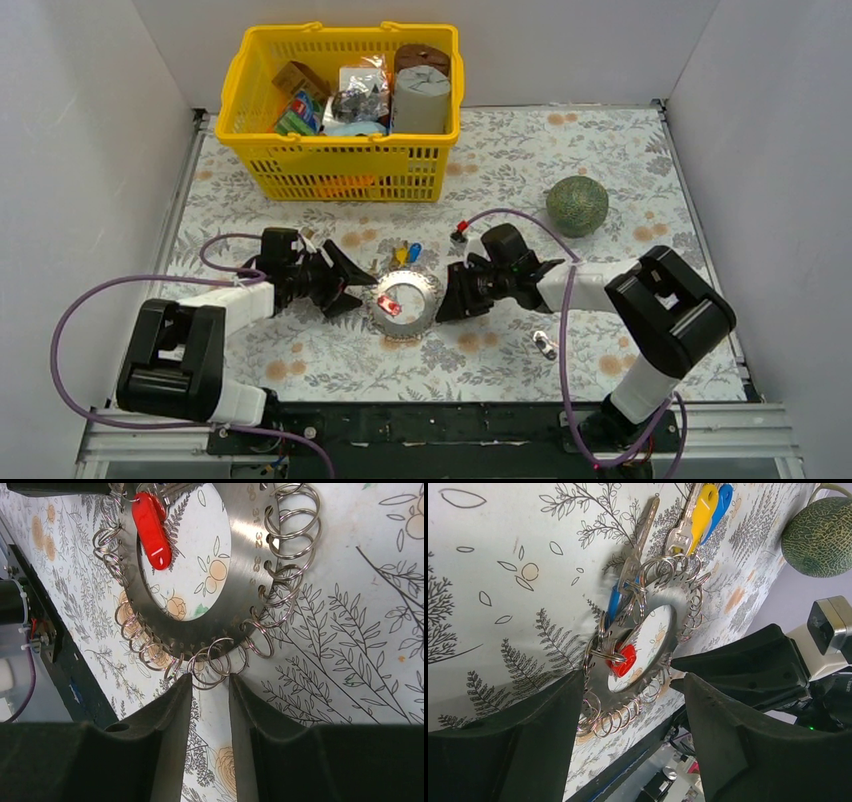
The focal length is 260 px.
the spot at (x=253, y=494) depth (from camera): 12 cm
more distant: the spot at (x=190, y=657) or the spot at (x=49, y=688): The spot at (x=49, y=688)
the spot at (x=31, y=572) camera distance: 37 cm
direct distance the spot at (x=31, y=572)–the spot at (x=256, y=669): 38 cm
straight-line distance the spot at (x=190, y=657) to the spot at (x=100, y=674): 15 cm
